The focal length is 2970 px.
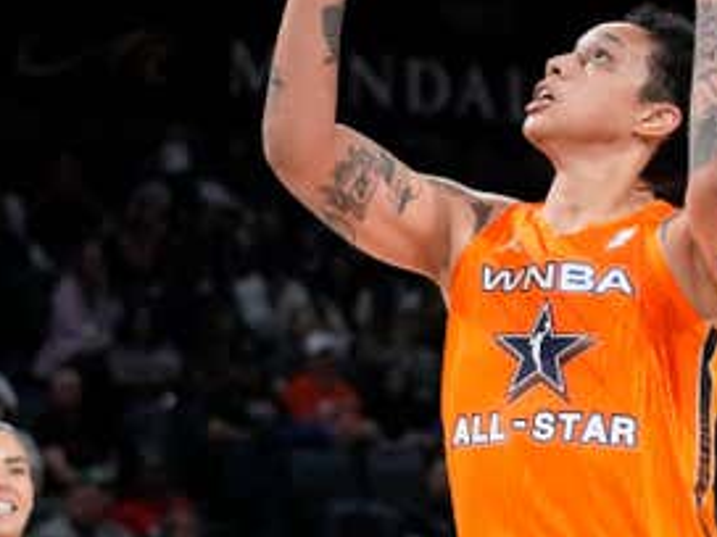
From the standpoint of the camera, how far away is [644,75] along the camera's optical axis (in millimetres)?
5224

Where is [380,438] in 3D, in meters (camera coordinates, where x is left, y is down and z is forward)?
(-0.12, 0.94, 16.50)

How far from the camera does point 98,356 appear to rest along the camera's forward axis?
1650 centimetres

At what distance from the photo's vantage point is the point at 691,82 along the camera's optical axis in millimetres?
4964

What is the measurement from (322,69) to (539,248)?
1.58ft

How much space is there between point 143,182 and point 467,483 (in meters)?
13.8

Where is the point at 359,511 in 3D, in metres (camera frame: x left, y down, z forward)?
(-0.01, 1.31, 15.93)

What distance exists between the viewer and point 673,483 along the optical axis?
4.93 m

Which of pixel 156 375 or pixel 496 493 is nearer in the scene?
pixel 496 493

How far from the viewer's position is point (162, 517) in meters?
15.2

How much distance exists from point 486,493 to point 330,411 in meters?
11.7

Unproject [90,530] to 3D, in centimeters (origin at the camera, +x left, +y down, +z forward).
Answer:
(128, 125, 1420)

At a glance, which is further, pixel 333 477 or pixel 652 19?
pixel 333 477

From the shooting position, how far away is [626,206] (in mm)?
5162

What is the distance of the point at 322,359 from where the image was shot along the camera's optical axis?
55.5 ft

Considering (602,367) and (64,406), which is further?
(64,406)

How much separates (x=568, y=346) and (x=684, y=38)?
0.66 metres

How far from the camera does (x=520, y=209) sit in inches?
207

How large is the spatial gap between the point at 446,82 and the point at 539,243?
1664 centimetres

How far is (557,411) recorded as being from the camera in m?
4.92

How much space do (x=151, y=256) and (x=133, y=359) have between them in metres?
1.20
